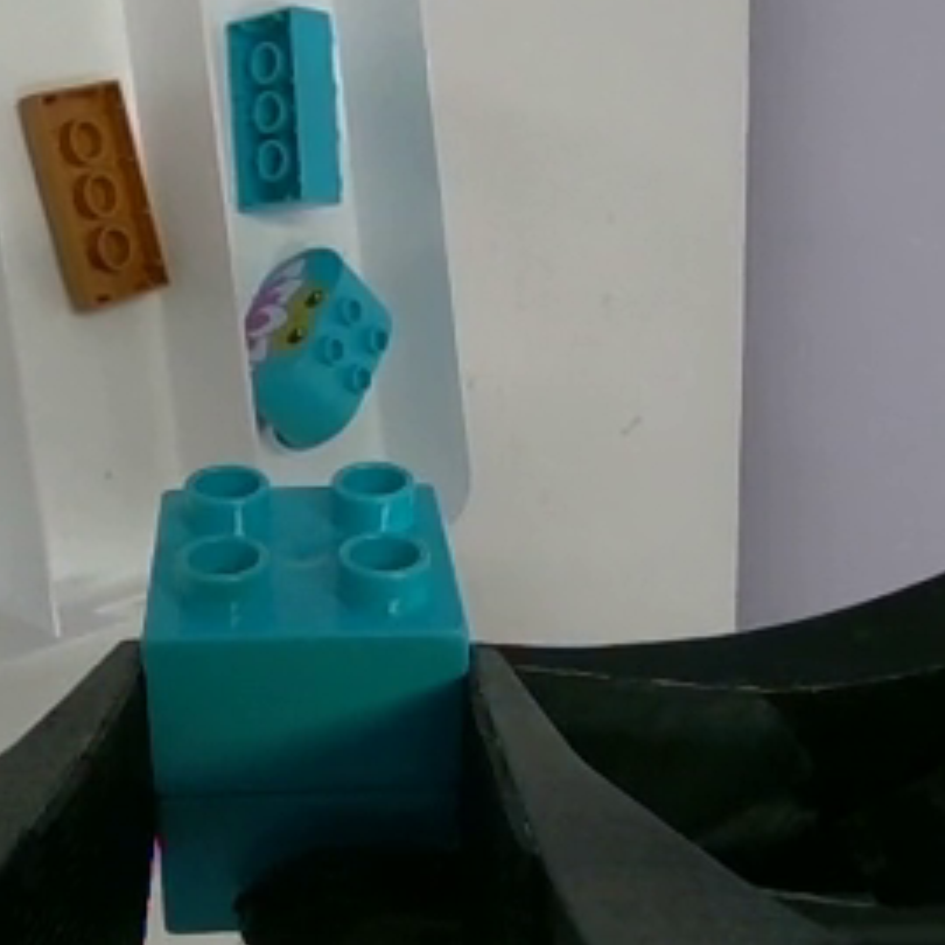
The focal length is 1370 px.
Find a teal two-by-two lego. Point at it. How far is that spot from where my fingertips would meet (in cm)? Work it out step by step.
Where the fingertips would meet: pixel (311, 668), depth ≈ 14.9 cm
Teal two-by-two lego: pixel (306, 603), depth ≈ 13.5 cm
Ahead = object depth − fingertip depth = 13.5 − 14.9 = -1.4 cm
Right of the fingertips ≈ 0.0 cm
Down from the fingertips ≈ -0.8 cm
Straight-line distance = √(ahead² + right² + down²) = √((-1.4)² + 0.0² + (-0.8)²) = 1.6 cm
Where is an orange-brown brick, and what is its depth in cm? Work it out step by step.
Position in the image: (78, 127)
Edges: (68, 88), (120, 299)
Size in the image = √((120 − 68)² + (299 − 88)²) = 217 px
True size ≈ 6.4 cm
Depth = focal length × true size / size in the image = 1370 × 6.4 / 217 = 40.4 cm
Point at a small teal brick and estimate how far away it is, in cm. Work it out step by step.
Position in the image: (281, 50)
Edges: (278, 12), (290, 204)
Size in the image = √((290 − 278)² + (204 − 12)²) = 192 px
True size ≈ 6.4 cm
Depth = focal length × true size / size in the image = 1370 × 6.4 / 192 = 45.7 cm
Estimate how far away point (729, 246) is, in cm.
74.8
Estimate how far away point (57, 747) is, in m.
0.111
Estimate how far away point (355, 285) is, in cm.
46.4
